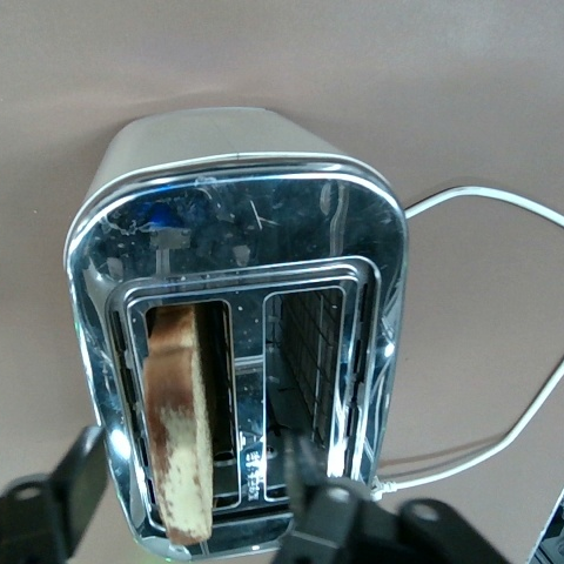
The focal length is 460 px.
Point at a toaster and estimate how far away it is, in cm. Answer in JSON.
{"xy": [225, 210], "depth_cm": 17.7}
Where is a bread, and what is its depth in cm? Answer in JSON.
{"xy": [175, 369], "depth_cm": 18.3}
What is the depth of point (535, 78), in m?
0.356
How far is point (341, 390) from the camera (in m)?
0.239
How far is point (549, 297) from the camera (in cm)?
46.1
